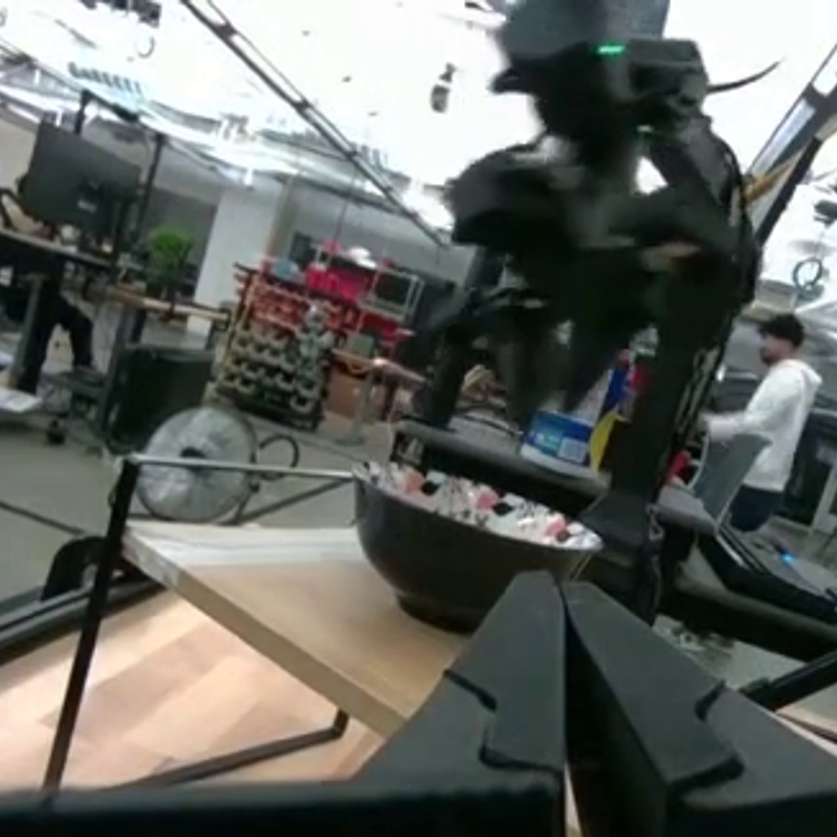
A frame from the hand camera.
gap between jaw tips and the bowl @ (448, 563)?
239 mm

